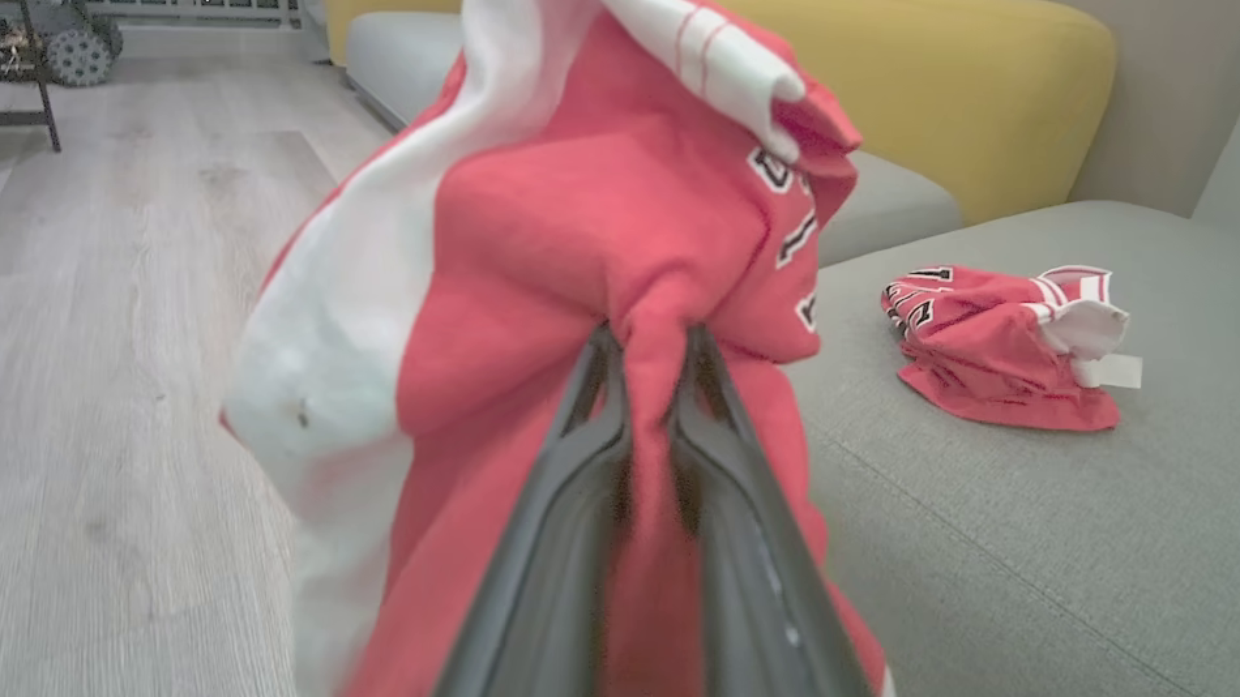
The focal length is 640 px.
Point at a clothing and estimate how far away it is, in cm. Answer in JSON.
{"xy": [1012, 336], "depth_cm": 45.4}
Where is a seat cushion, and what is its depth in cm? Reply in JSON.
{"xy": [1121, 586], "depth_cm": 37.1}
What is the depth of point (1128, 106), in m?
1.18
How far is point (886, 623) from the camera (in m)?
0.43
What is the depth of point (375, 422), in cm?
11.6
